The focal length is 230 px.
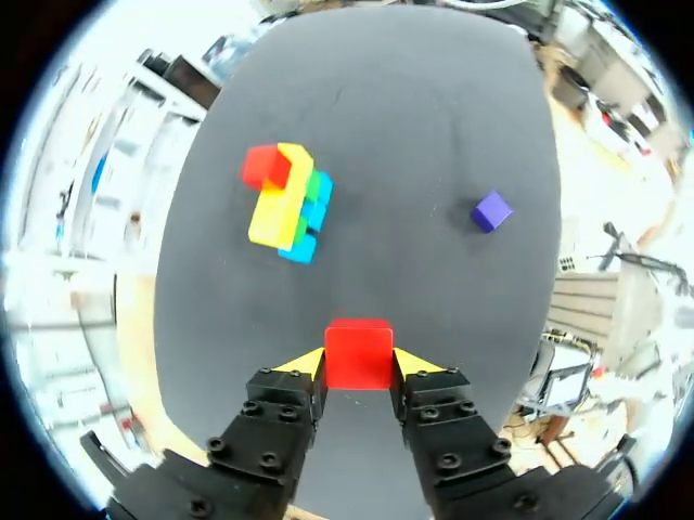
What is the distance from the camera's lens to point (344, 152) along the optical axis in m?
0.270

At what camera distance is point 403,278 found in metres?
0.246

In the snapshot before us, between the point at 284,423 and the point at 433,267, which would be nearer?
the point at 284,423

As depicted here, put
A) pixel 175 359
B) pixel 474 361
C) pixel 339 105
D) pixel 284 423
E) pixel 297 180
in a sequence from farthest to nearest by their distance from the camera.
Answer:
1. pixel 175 359
2. pixel 339 105
3. pixel 474 361
4. pixel 297 180
5. pixel 284 423

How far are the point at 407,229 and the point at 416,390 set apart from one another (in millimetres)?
198

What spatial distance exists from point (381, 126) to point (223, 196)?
263 millimetres

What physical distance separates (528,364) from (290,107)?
50.7cm

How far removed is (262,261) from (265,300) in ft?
0.170

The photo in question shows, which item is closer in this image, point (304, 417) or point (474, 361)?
point (304, 417)

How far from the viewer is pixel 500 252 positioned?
222 millimetres

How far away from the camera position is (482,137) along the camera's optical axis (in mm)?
231

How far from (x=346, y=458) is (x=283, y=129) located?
0.503 meters

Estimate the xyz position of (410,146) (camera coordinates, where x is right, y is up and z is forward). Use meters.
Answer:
(0.065, 0.147, 0.252)

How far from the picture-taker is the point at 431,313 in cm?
23.7

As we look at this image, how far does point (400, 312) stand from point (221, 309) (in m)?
0.260

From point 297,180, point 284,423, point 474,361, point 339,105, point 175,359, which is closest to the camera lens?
point 284,423

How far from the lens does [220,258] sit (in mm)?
305

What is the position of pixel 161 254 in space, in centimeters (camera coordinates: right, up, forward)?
(-41.7, 2.3, 35.0)

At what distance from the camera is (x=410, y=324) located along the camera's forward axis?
0.241m

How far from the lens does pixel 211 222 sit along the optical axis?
31.5cm

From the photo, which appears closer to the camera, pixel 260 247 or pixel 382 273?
pixel 382 273

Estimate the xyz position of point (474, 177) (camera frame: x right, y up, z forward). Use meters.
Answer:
(0.139, 0.105, 0.232)

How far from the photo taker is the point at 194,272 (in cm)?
31.8
